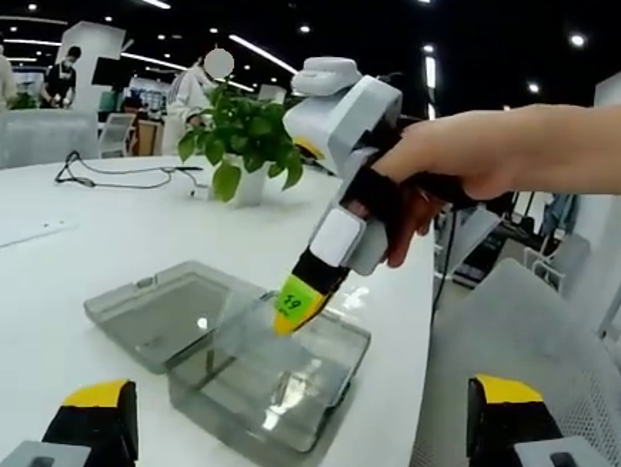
Estimate the distance between the camera and the surface at x=486, y=284. I need it in centimeters.
about 36.8 cm
How far back is the surface at x=301, y=376 relative to the box at x=210, y=400, as seen by the camera, in centimeters?
about 10.0 cm
What is the distance between the camera and the surface at x=114, y=83, in centimeters?
about 276.9 cm
